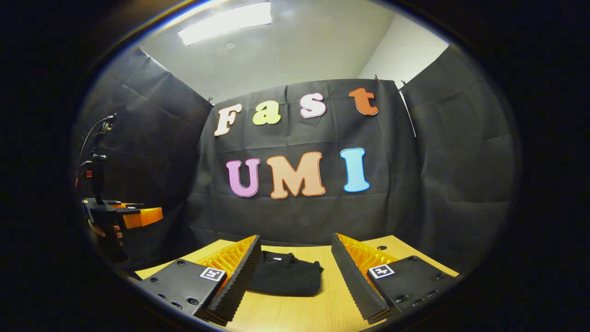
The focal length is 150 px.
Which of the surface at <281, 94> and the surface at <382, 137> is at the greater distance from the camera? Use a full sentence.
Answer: Looking at the surface at <281, 94> and the surface at <382, 137>, the one further back is the surface at <281, 94>.
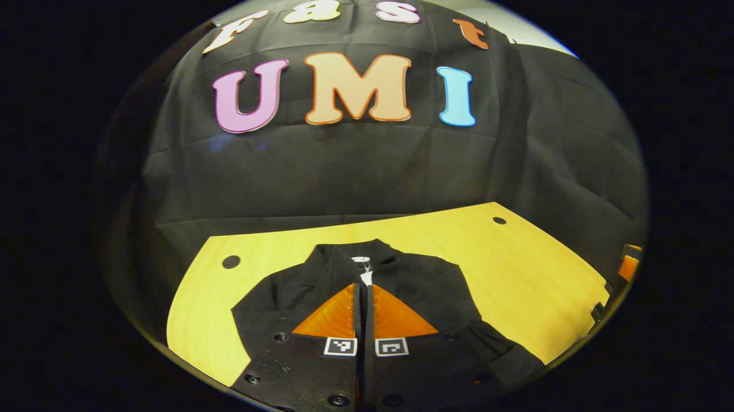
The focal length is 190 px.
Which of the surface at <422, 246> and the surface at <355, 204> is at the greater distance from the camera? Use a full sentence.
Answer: Looking at the surface at <422, 246> and the surface at <355, 204>, the one further back is the surface at <355, 204>.
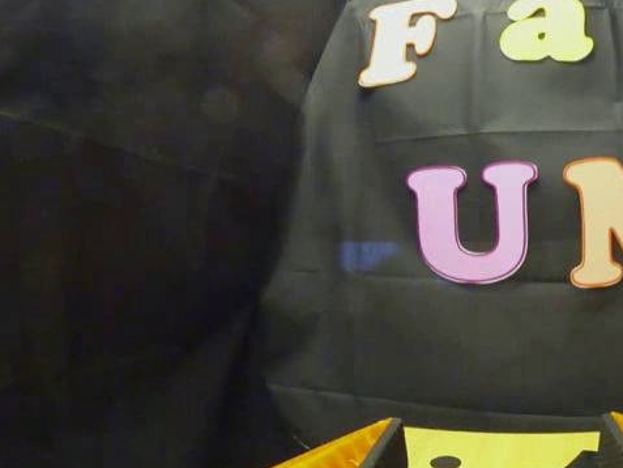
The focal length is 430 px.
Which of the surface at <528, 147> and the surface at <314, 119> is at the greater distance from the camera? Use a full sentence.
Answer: Looking at the surface at <528, 147> and the surface at <314, 119>, the one further back is the surface at <314, 119>.
